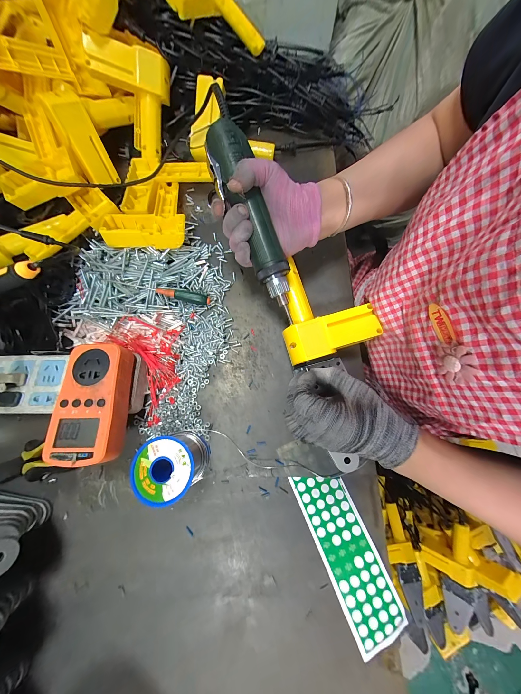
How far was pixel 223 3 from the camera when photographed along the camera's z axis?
1.424 feet

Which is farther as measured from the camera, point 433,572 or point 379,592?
point 433,572

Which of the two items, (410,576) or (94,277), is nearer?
(94,277)

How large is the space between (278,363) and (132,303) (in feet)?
0.751

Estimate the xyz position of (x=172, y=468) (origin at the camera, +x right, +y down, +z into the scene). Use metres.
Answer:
(-0.092, 0.127, 0.240)

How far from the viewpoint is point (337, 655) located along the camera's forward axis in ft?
0.805

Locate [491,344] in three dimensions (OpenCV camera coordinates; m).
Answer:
(0.174, -0.002, 0.173)

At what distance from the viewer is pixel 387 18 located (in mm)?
480

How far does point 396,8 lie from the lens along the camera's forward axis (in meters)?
0.475

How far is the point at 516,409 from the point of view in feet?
0.562

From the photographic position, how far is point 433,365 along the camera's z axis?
229 millimetres

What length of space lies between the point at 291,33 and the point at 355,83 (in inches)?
6.30

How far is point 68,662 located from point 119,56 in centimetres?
78.9

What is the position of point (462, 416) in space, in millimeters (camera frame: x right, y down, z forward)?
(189, 65, 215)

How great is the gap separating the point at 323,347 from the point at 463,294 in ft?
0.447

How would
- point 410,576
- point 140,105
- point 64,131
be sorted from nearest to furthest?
point 64,131 → point 140,105 → point 410,576

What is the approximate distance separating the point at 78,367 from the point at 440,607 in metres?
1.178

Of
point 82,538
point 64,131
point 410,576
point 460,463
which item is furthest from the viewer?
point 410,576

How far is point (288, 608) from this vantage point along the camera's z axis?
0.258 m

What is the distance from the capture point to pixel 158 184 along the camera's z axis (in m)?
0.397

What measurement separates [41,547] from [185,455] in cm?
23.5

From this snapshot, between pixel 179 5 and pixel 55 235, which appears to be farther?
pixel 179 5

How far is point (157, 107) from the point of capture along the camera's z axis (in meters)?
0.397
